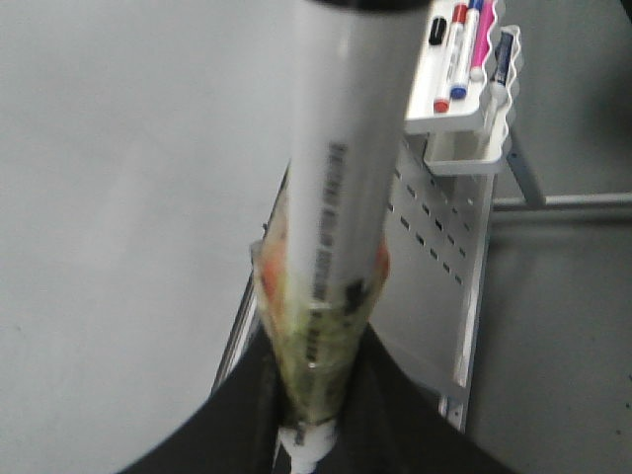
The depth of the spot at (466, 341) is 25.3 in.
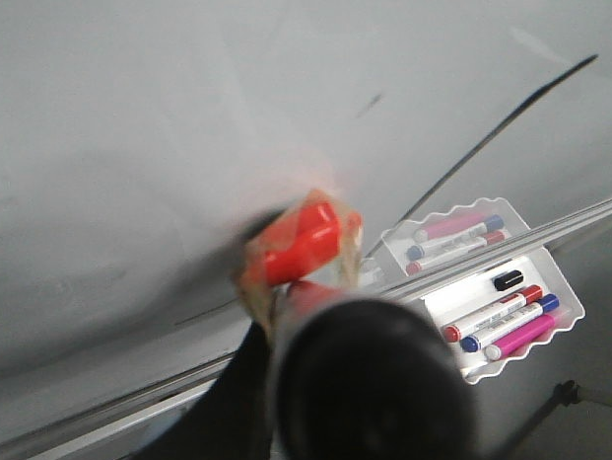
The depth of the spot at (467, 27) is 3.0 in.
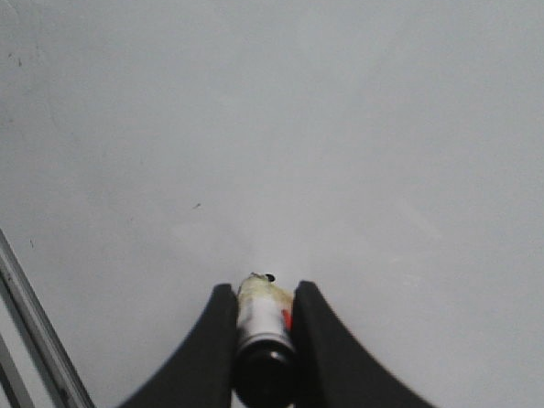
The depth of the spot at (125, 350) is 10.5 in.
